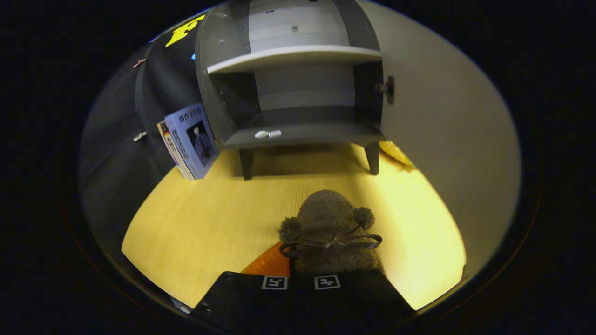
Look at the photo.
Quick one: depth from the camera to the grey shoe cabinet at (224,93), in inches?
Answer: It's 10.0in away.
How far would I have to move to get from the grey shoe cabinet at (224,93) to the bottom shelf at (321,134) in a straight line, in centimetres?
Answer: 23.5cm
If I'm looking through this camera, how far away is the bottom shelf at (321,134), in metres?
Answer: That's 0.278m.
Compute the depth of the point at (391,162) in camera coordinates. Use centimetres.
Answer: Approximately 39.9cm.
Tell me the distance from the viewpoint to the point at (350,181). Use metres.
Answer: Around 0.349m.
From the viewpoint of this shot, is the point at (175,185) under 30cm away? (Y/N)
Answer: N
